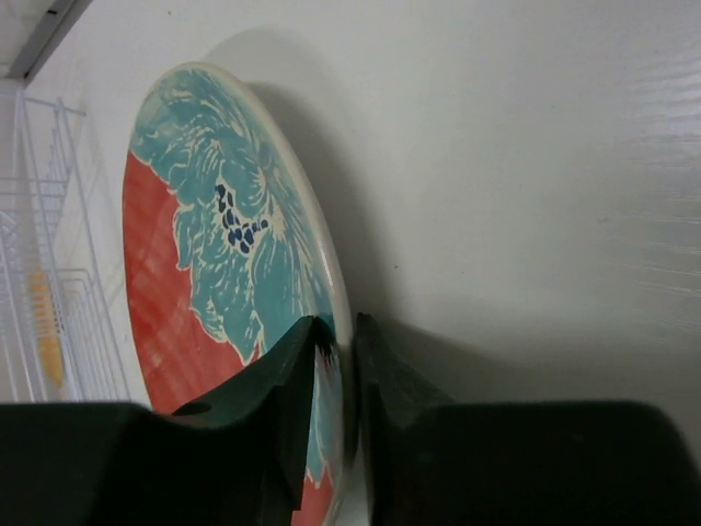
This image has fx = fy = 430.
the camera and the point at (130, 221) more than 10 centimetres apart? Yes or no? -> yes
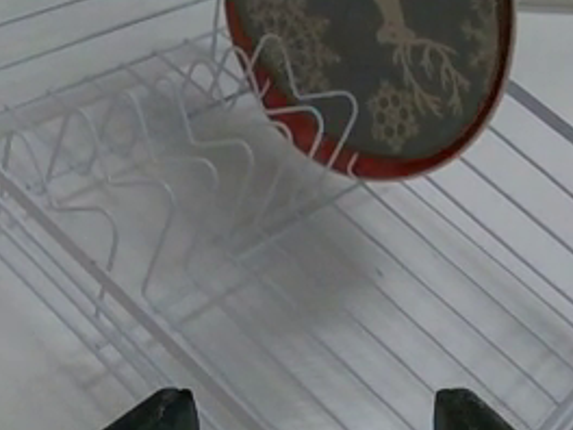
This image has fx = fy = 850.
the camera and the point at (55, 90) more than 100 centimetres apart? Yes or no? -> no
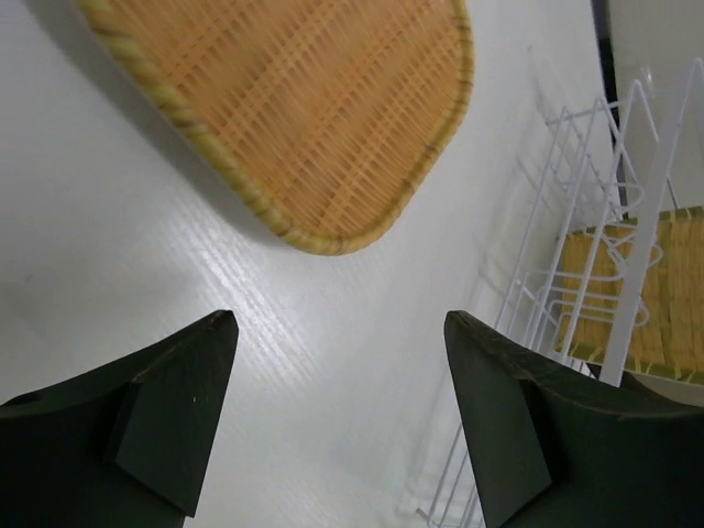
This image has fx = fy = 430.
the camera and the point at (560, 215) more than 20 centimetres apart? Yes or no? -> yes
